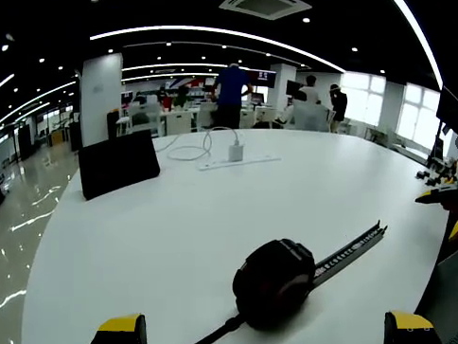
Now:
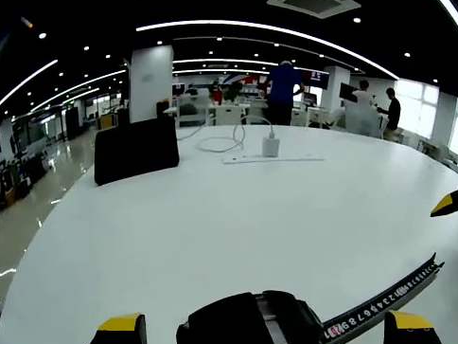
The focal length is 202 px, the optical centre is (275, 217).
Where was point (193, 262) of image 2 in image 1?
[206, 247]
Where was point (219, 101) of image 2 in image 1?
[169, 108]
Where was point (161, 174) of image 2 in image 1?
[144, 185]
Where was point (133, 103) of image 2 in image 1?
[84, 116]
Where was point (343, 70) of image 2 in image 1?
[290, 67]
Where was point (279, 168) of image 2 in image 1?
[247, 170]
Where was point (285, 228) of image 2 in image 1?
[264, 215]
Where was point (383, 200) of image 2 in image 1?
[334, 187]
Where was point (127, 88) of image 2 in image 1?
[78, 101]
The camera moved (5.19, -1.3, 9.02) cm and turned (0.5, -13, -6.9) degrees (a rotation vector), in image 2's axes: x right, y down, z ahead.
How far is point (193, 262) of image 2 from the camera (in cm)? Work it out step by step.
Same point in image 1: (206, 247)
Lens distortion: too large to triangulate
Estimated depth ~ 21.2 cm
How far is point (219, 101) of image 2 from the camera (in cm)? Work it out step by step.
Same point in image 1: (169, 108)
Lens distortion: too large to triangulate
Estimated depth ~ 336.3 cm
